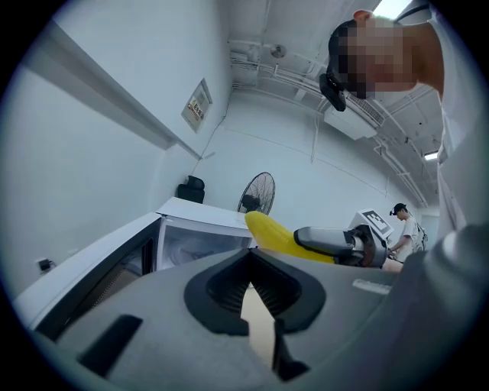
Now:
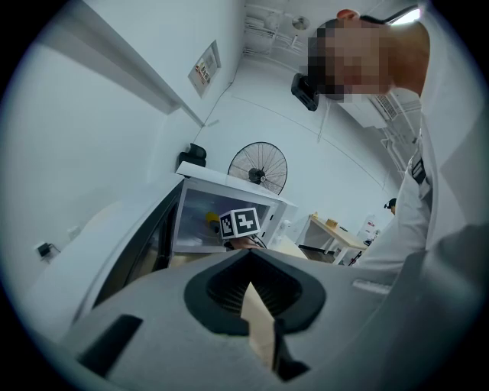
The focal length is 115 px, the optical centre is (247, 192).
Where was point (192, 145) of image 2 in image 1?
[190, 177]
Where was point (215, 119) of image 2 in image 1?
[212, 151]
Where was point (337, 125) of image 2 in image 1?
[328, 143]
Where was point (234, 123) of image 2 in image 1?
[229, 154]
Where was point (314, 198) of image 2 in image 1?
[316, 218]
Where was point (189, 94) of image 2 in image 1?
[184, 130]
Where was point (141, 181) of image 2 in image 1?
[141, 212]
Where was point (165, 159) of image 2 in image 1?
[164, 192]
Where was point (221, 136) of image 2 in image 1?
[217, 167]
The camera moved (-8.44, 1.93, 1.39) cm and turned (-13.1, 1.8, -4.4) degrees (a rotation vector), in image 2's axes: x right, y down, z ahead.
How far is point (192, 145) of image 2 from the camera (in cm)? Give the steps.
In image 1: (190, 177)
Lens distortion: too large to triangulate
Estimated depth: about 131.9 cm
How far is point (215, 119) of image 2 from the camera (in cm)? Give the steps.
In image 1: (212, 151)
Lens distortion: too large to triangulate
Estimated depth: about 158.6 cm
